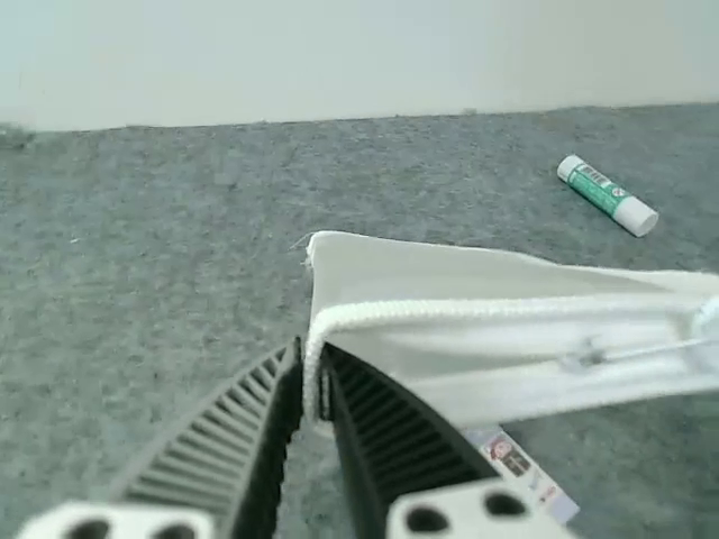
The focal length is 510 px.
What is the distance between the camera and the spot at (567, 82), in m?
approx. 0.48 metres

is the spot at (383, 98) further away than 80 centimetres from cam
no

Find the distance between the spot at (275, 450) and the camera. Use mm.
approx. 99 millimetres

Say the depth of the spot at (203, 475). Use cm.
approx. 8 centimetres

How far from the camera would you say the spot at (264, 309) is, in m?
approx. 0.31 metres

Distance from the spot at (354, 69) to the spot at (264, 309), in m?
approx. 0.25 metres

